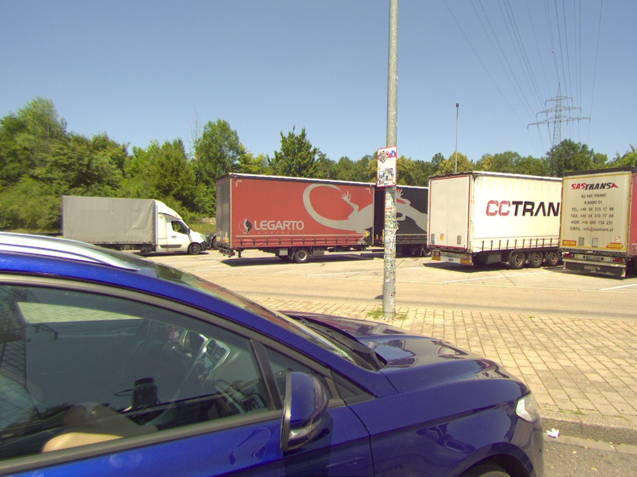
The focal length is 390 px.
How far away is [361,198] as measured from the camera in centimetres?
2069

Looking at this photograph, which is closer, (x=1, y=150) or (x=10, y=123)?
(x=1, y=150)

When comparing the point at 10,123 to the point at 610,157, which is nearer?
the point at 610,157

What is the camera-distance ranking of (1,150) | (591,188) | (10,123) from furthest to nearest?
(10,123) > (1,150) > (591,188)

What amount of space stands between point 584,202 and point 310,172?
32346 millimetres

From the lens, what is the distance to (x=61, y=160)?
37.4m

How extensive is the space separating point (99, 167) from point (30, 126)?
8.59 meters

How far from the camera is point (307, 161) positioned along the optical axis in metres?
45.1

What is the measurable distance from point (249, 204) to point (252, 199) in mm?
247

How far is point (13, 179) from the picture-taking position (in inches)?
1725

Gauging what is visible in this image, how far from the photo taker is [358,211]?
20.7 meters

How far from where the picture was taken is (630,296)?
9.78m

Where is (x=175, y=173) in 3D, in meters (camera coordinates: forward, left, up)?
(37.80, 13.41, 5.88)

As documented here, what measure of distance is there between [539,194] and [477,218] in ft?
13.6

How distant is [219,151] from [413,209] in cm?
2495

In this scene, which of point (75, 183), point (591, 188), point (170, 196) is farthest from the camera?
point (75, 183)

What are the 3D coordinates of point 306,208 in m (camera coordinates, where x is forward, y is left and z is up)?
(19.23, 0.58, 1.39)

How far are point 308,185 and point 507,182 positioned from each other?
9049 millimetres

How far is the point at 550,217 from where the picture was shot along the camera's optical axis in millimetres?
17952

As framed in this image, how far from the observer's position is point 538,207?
1758 cm

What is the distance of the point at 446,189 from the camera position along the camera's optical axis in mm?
16514

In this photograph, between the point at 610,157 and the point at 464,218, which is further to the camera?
the point at 610,157

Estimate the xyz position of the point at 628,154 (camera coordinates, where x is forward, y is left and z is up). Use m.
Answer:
(36.62, -30.07, 7.90)
